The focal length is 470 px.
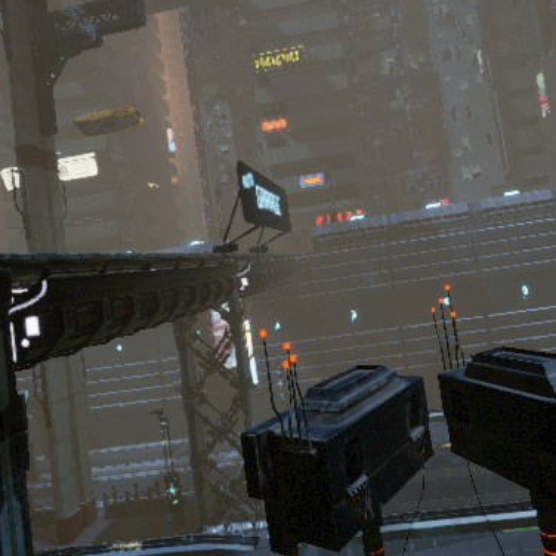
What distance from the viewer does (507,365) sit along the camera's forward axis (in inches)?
244

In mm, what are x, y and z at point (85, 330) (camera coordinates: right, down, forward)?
(-4189, 1082, 11337)

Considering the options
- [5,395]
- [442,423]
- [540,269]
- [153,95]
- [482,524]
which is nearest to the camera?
[5,395]

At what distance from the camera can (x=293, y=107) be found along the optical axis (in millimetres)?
44093

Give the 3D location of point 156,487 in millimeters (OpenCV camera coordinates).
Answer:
(-6126, 10743, 27109)

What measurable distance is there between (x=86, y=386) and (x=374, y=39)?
134 feet

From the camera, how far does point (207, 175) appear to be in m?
49.1

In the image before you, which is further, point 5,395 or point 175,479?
point 175,479

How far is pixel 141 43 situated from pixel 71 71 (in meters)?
12.9

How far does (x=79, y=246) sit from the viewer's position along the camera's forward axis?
52.9 metres

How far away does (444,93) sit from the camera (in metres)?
43.3

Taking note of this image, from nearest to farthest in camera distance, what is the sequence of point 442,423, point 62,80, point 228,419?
point 442,423
point 228,419
point 62,80

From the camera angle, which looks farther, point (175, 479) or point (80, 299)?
point (175, 479)

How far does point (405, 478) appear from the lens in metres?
6.83

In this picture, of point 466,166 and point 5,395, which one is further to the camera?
point 466,166

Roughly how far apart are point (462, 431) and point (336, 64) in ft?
140

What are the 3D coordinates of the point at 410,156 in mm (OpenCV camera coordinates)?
(13608, -12541, 45966)

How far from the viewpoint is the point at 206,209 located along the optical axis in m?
49.3

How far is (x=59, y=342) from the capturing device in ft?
33.6

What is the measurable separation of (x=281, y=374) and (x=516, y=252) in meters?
18.1

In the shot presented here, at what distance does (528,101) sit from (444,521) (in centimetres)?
4482

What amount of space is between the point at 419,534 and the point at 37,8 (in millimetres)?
29400

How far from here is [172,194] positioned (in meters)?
64.4
